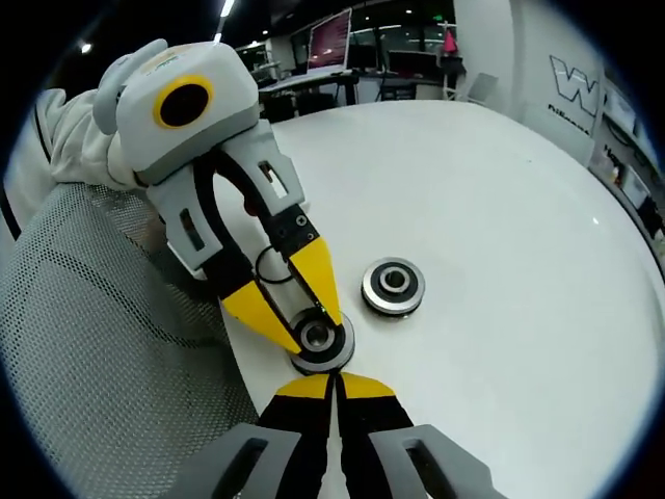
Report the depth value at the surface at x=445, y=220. It's 196 mm away.
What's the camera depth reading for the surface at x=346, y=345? 120 mm from the camera.
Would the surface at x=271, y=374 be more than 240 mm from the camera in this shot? No
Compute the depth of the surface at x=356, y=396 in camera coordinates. The camera is 79 mm from the surface at x=356, y=396.
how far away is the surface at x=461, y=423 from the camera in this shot Looks like 93 mm.
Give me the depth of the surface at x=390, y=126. About 380 mm.
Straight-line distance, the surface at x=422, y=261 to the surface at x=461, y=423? Best guess: 127 mm.
